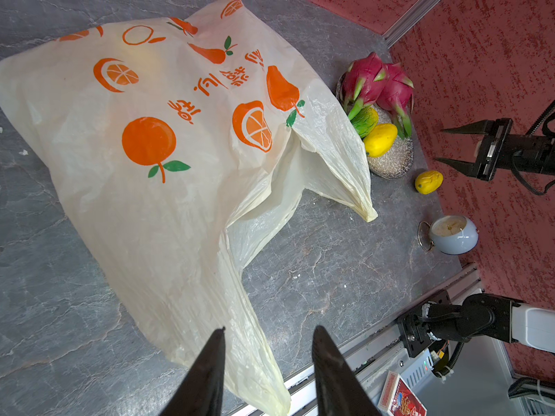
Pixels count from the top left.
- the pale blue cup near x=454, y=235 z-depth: 0.53 m
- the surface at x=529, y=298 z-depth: 0.62 m
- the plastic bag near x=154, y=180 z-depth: 0.18 m
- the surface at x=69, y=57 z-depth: 0.19 m
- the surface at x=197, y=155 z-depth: 0.20 m
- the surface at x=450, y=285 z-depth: 0.60 m
